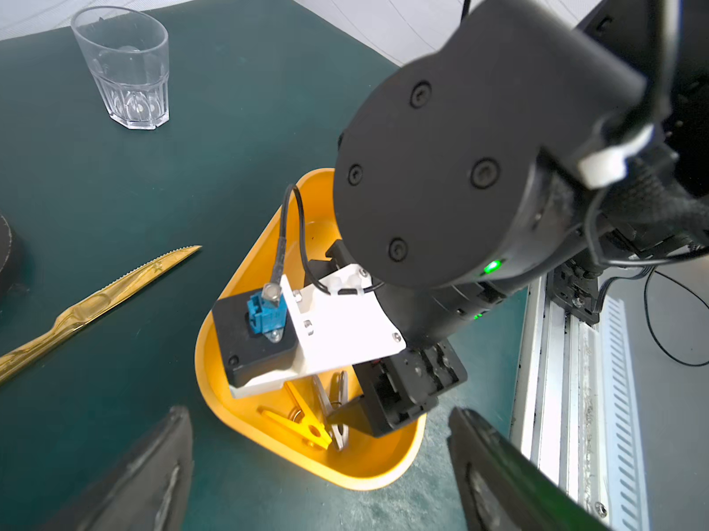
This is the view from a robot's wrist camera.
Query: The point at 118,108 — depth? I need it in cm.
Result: Roughly 29.7 cm.
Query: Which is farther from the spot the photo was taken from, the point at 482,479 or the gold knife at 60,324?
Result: Probably the gold knife at 60,324.
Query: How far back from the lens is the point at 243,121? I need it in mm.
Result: Somewhere near 383 mm.
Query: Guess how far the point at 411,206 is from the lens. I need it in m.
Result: Roughly 0.094 m from the viewpoint.
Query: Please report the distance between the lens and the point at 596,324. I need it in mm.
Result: 414 mm.
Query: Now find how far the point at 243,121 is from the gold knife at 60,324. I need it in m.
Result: I'd say 0.295 m.
